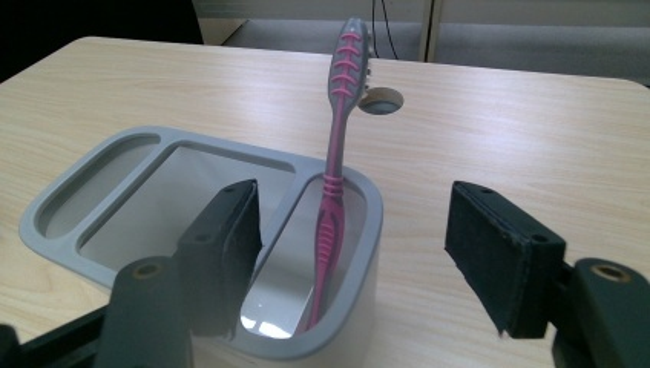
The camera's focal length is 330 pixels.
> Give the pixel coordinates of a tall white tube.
I can't find the tall white tube in this picture.
> What is the distance between the camera and the pink toothbrush? No need to be exact.
It's roughly 5 inches from the lens.
